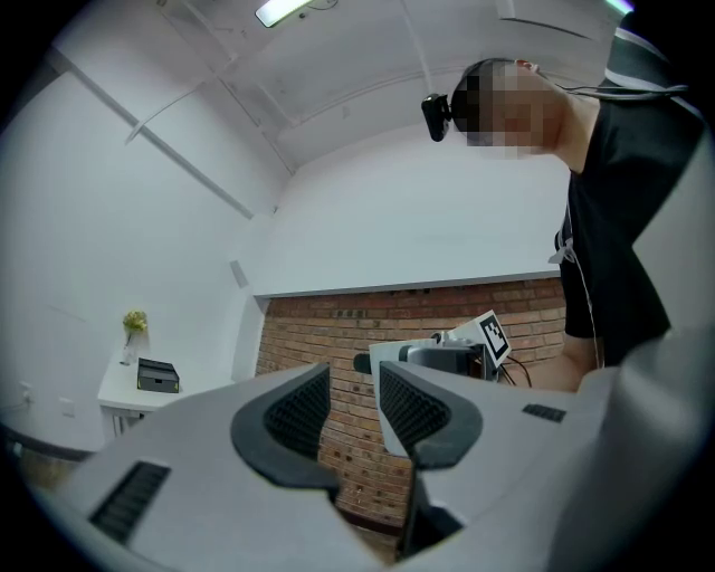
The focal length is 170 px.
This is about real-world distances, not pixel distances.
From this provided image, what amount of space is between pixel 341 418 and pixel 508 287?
3.588 ft

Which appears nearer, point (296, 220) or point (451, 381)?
point (451, 381)

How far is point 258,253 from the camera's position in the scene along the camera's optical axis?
129.1cm

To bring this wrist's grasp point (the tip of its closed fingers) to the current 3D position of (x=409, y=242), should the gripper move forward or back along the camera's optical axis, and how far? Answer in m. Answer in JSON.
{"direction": "forward", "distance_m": 0.717}

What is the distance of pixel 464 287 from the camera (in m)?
0.77

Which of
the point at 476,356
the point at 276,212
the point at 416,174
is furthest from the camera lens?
the point at 276,212

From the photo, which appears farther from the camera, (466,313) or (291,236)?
(291,236)

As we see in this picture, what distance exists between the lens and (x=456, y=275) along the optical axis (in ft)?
2.22

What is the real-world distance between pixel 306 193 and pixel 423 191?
3.487 ft

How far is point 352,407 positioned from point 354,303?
577mm

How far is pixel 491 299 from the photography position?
2.260 ft

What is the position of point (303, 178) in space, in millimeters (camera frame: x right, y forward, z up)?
(-582, 1633, 1169)

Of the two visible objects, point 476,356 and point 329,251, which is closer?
point 476,356

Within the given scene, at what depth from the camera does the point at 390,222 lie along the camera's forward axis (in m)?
0.92

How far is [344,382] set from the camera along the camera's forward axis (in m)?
0.83

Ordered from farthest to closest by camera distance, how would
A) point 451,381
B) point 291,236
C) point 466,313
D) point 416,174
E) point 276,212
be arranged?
point 276,212
point 291,236
point 416,174
point 466,313
point 451,381

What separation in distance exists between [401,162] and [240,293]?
1638 millimetres

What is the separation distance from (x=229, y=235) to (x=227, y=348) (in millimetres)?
914

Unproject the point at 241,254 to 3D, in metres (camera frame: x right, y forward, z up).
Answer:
(-0.890, 1.158, 0.235)

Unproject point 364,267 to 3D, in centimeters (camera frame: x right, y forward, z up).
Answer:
(4.4, 87.9, 8.8)

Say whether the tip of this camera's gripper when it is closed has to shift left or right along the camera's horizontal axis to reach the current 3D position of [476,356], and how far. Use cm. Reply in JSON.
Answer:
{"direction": "right", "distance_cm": 12.5}

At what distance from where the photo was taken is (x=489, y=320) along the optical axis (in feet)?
0.62

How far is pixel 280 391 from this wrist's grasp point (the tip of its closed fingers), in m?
0.06

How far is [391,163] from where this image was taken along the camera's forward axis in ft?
3.75

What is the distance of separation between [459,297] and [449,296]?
0.05 meters

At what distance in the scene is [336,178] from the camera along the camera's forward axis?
1.35 meters

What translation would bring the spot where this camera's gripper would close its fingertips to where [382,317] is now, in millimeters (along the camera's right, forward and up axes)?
(134, 781, -128)
